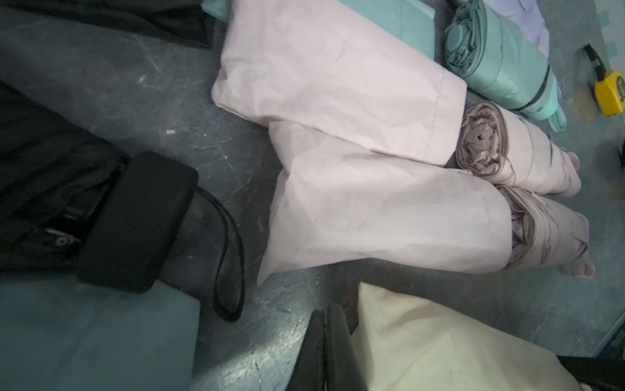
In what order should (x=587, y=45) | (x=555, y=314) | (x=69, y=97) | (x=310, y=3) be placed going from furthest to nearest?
(x=587, y=45)
(x=555, y=314)
(x=310, y=3)
(x=69, y=97)

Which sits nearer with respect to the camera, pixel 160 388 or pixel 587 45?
pixel 160 388

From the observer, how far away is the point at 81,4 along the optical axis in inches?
4.03

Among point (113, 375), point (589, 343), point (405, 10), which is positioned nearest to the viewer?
point (113, 375)

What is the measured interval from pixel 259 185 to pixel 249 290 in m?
0.056

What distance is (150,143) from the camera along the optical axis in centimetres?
12.1

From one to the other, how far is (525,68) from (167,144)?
30.5 centimetres

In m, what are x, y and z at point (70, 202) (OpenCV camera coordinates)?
(-0.088, 0.002, 0.089)

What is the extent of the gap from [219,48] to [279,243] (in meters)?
0.114

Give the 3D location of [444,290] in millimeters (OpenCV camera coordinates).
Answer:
(108, 72, 185)

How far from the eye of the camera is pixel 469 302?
0.637ft

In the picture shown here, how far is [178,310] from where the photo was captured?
11.0 centimetres

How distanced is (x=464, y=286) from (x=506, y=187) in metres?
0.084

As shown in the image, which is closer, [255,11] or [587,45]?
[255,11]

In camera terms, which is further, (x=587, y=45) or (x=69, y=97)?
(x=587, y=45)

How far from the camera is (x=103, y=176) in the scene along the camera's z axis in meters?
0.093

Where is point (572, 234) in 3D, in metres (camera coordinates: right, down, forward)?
(0.223, 0.031, 0.188)

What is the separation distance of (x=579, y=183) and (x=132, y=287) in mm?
381

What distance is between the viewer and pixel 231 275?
12.8cm

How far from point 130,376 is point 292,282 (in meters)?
0.077

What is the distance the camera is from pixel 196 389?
0.383 feet

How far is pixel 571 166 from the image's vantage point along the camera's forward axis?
231 millimetres

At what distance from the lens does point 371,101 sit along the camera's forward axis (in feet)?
0.510
